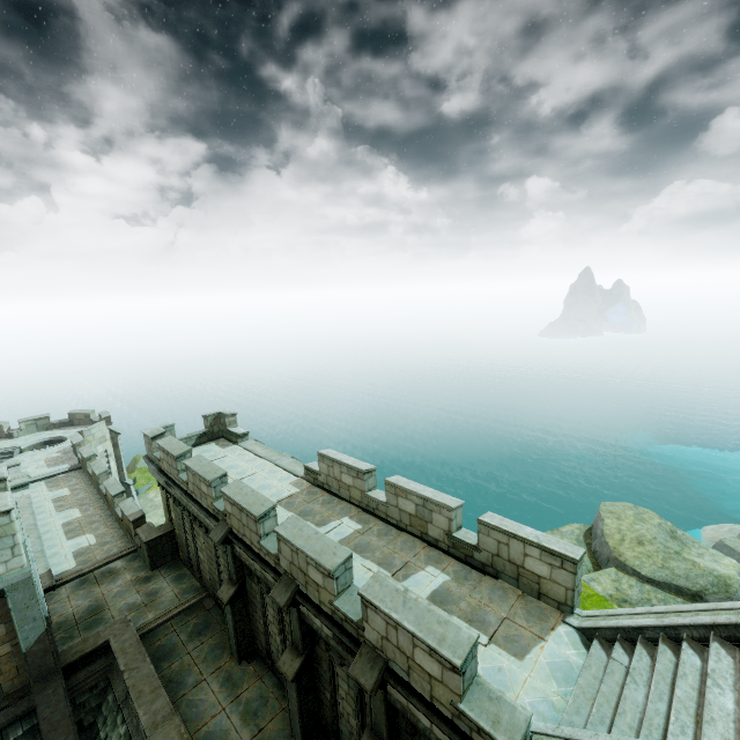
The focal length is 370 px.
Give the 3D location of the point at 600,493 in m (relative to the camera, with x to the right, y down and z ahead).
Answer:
(37.87, 20.22, 60.75)

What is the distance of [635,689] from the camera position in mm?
5844

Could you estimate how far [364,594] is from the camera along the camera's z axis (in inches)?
279

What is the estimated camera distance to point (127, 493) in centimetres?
3475

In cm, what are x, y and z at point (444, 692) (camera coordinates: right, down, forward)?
(122, 527, 606)

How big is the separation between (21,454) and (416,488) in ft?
115

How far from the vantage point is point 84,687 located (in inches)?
466

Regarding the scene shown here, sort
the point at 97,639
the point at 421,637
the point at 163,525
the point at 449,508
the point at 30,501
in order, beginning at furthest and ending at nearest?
1. the point at 30,501
2. the point at 163,525
3. the point at 97,639
4. the point at 449,508
5. the point at 421,637

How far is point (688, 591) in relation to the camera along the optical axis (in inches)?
512

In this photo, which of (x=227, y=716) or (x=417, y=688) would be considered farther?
(x=227, y=716)

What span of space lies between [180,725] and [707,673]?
38.6 ft

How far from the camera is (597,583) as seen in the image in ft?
45.7

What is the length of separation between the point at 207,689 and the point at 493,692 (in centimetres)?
993

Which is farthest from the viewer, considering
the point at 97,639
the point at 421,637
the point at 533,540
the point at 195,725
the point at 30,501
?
the point at 30,501

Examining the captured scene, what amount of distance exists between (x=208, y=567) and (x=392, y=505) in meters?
8.41

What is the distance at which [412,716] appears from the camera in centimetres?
675

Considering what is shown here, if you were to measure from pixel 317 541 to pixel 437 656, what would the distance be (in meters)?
3.53

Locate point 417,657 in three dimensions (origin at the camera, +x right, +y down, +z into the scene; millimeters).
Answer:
(825, 4938, 6359)

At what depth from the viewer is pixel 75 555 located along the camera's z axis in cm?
1798

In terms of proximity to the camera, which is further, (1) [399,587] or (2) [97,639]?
(2) [97,639]

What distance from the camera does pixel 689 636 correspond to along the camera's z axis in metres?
6.19

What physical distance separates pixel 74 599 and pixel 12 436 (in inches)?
1092

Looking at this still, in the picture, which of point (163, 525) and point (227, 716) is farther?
point (163, 525)
